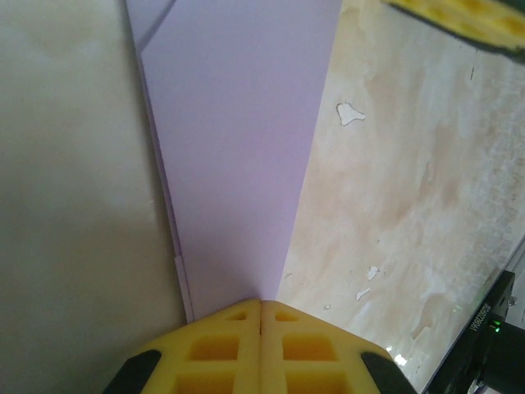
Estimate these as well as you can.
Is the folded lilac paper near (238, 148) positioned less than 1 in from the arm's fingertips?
No.
